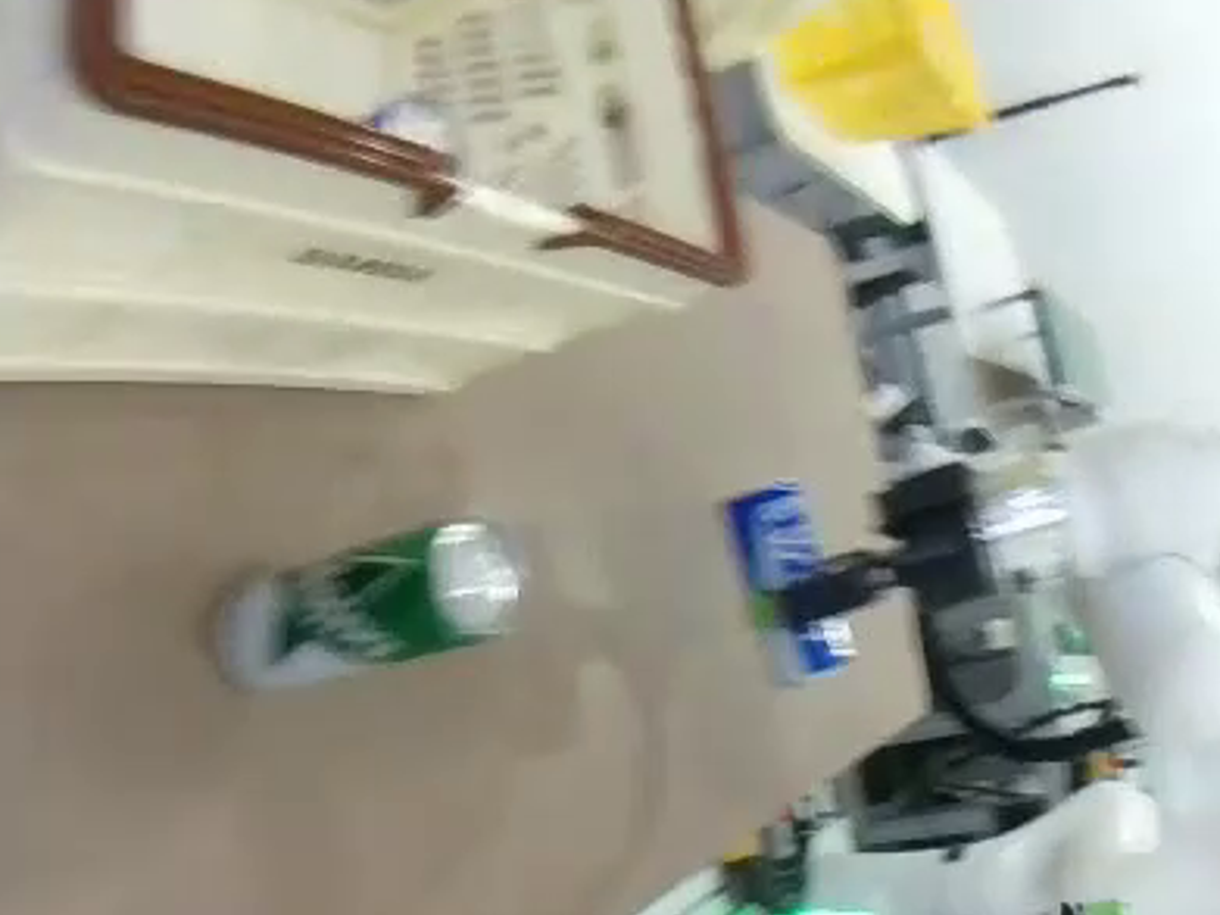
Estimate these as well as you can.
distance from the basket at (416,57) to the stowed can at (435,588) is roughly 39.8 cm
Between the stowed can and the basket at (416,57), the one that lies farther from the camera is the basket.
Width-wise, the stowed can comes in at 4.6 cm.
